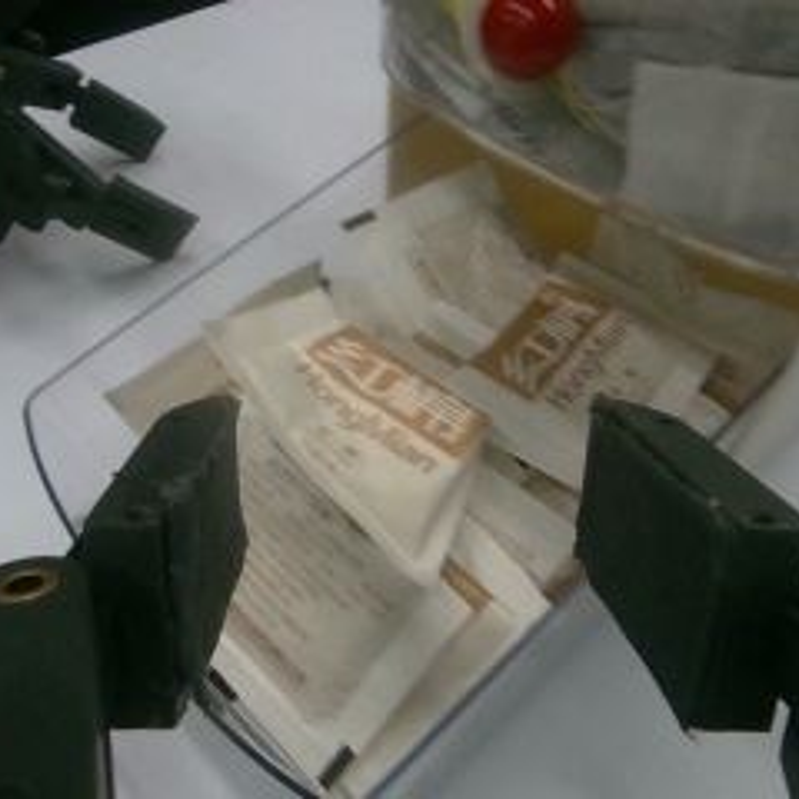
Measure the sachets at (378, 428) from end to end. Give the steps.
True span ≈ 6.2 cm
Opposite edges: (265, 311), (460, 512)
Span in pixels = √((460 - 265)² + (512 - 311)²) = 280 px
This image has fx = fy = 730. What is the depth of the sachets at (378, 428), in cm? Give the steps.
Distance from the camera = focal length × true span / span in pixels = 730 × 6.2 / 280 = 16.2 cm
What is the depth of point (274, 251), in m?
0.195
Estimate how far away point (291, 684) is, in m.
0.150
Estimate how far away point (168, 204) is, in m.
0.287
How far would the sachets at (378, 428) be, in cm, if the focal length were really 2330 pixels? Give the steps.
Distance from the camera = focal length × true span / span in pixels = 2330 × 6.2 / 280 = 51.6 cm
